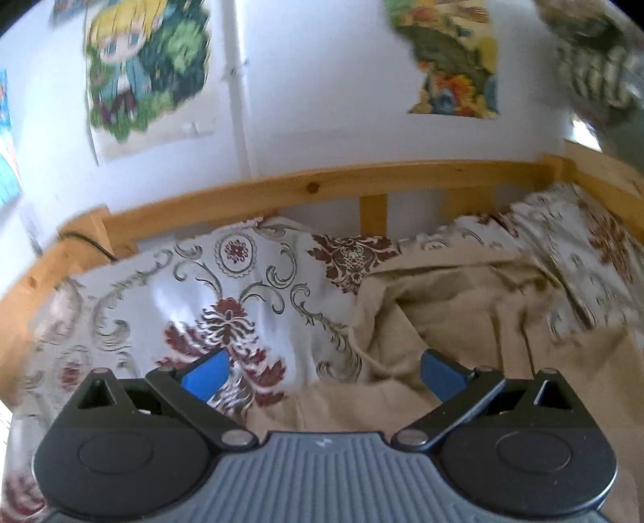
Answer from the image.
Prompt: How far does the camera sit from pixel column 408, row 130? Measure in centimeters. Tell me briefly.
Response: 52 cm.

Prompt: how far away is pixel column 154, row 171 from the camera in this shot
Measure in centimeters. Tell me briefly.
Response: 46 cm from the camera.

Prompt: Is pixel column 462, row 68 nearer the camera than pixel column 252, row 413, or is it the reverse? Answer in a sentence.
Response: Pixel column 252, row 413 is the nearer one.

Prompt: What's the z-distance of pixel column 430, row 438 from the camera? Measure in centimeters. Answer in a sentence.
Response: I'd say 6 cm.

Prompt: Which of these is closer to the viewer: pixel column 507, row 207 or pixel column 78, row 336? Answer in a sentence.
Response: Pixel column 78, row 336 is nearer.

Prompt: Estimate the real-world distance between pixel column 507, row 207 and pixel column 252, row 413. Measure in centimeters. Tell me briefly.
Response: approx 59 cm

